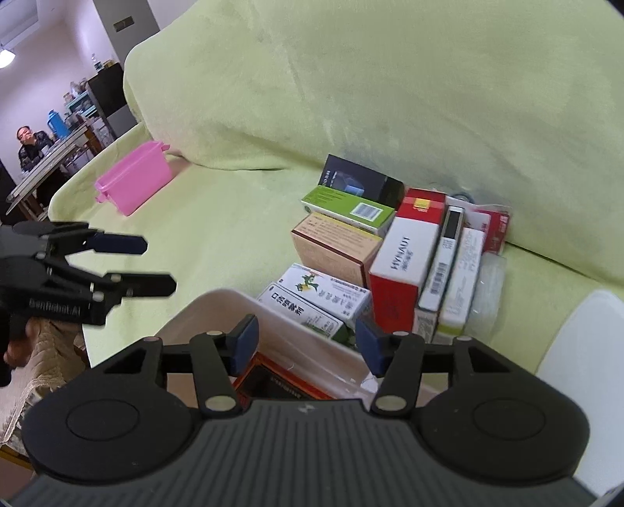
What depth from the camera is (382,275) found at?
9.38 inches

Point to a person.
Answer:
[29,146]

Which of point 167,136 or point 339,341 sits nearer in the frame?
point 339,341

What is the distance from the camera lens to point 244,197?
60.7 cm

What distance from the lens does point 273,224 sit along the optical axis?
0.517 meters

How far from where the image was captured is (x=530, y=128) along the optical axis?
20.5 cm

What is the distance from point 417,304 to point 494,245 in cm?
17.1

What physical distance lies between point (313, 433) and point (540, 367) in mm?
308

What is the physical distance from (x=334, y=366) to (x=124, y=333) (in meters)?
0.407

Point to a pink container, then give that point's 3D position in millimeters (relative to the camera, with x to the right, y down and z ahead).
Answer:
(134, 181), at (-487, -199, 717)

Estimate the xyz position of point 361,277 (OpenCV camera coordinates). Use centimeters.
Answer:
(5.9, 2.7, 30.3)

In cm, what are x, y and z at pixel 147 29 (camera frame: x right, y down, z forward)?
(-126.3, -177.7, 156.8)

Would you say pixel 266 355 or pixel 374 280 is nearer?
pixel 374 280

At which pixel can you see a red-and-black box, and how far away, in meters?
(281,382), 0.280 meters

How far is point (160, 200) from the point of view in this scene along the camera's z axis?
2.419ft

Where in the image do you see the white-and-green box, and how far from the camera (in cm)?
[320, 300], 31.6 cm

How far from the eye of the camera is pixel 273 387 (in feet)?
0.915

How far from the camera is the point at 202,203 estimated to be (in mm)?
649

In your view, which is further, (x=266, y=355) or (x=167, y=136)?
(x=167, y=136)

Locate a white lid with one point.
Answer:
(585,343)

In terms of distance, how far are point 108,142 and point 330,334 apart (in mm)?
2769

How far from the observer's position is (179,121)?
733mm
